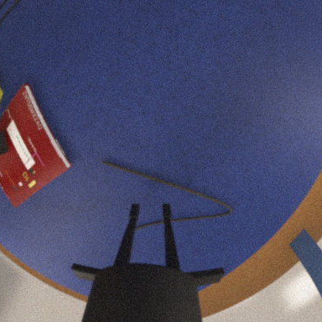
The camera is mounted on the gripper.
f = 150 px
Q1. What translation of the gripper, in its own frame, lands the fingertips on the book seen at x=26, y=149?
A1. left: 168 millimeters / up: 66 millimeters / forward: 7 millimeters

